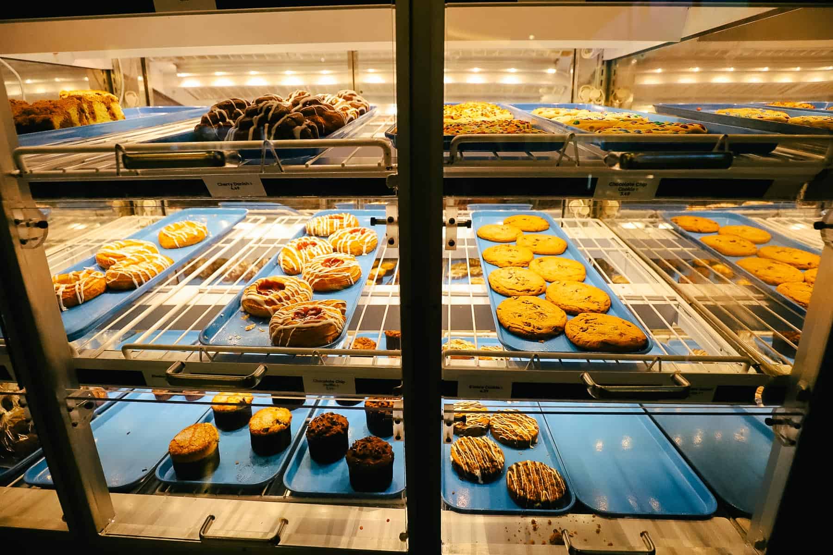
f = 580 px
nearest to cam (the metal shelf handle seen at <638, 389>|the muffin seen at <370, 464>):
The metal shelf handle.
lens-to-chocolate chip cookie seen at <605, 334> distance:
0.734 m.
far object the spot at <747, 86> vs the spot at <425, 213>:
The spot at <747, 86>.
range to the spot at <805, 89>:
0.897 m.
